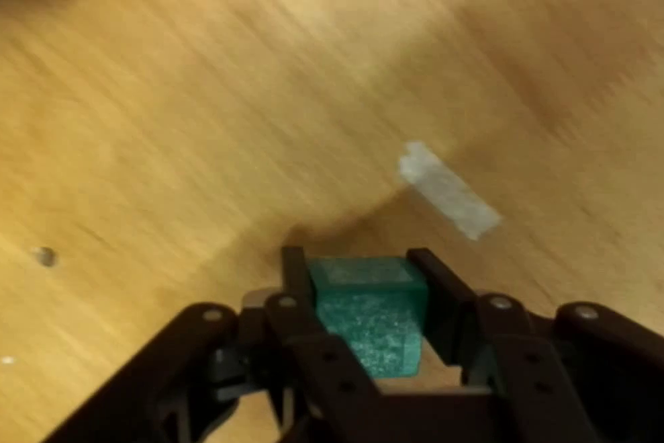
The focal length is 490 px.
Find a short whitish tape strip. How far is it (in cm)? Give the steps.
Location: (448, 193)
Edges: (405, 153), (488, 231)
Size in pixels = √((488 − 405)² + (231 − 153)²) = 114 px
Physical size ≈ 4.1 cm
Distance = focal length × physical size / size in pixels = 490 × 4.1 / 114 = 17.6 cm
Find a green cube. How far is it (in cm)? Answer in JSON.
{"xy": [372, 323], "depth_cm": 14.6}
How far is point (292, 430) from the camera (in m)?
0.09
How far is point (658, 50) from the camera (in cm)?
15.0
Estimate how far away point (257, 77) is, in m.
0.18
